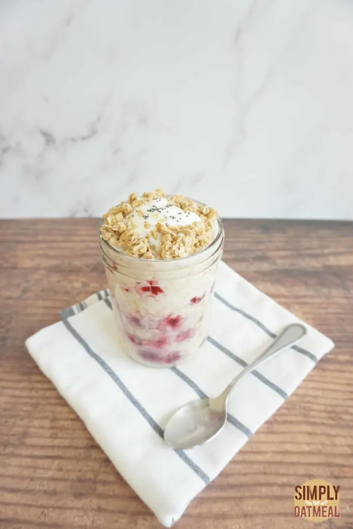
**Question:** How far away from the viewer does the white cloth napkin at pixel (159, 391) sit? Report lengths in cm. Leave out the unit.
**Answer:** 41.6

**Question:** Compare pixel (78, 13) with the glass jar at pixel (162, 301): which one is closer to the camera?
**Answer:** glass jar at pixel (162, 301)

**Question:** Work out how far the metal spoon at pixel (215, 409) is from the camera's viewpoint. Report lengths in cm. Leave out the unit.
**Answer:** 40.2

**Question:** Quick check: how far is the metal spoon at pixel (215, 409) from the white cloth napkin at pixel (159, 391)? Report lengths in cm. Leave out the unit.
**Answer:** 4.5

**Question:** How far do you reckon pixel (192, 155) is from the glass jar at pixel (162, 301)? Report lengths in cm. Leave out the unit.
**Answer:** 23.4

